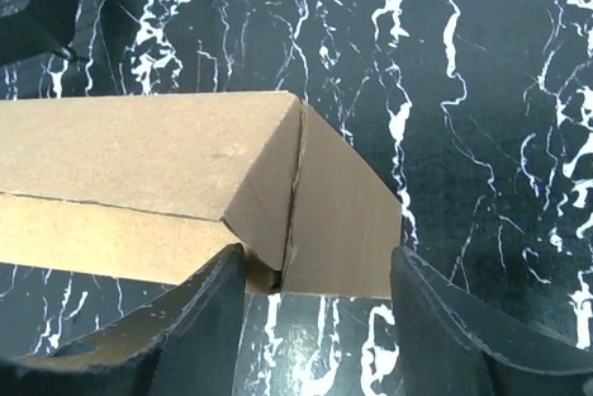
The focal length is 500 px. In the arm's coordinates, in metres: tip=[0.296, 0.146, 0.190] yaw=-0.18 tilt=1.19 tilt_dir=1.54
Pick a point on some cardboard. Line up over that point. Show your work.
Cardboard: pixel (119, 185)
Spot straight below the gripper: (417, 304)
Gap right in the picture: about -0.070 m
Gap up in the picture: about 0.028 m
Picture right, in the arm's axes = (cos(yaw), sin(yaw)) = (cos(-0.18), sin(-0.18)) = (0.984, -0.179)
Picture up, in the arm's axes = (-sin(yaw), cos(yaw)) = (0.179, 0.984)
Move = gap right * picture right + gap up * picture up = -0.070 * (0.984, -0.179) + 0.028 * (0.179, 0.984) = (-0.064, 0.040) m
New position = tip + move = (0.296, 0.146) + (-0.064, 0.040) = (0.232, 0.186) m
Distance to move = sqrt((-0.064)^2 + 0.040^2) = 0.075 m
Lined up before the move (within 0.02 m)? 0.075 >= 0.02, so no
